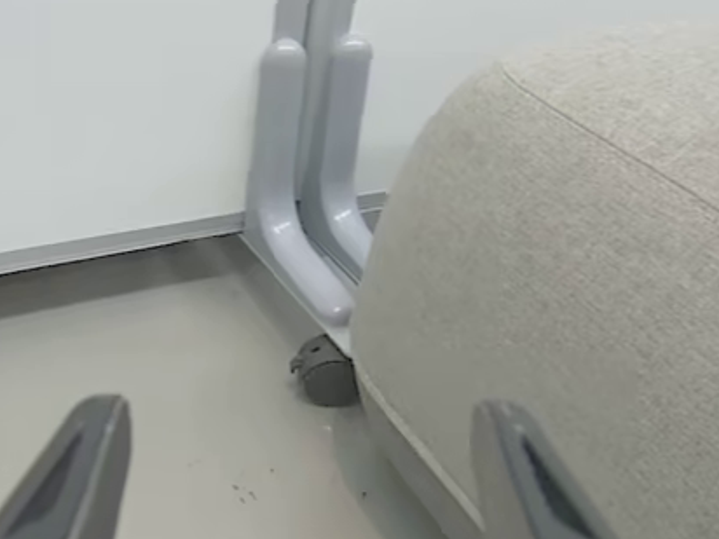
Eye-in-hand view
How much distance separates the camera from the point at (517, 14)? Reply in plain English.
Roughly 0.847 m from the viewpoint.

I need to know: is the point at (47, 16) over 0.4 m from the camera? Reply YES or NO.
YES

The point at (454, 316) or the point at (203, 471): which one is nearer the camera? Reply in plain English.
The closer one is the point at (454, 316).

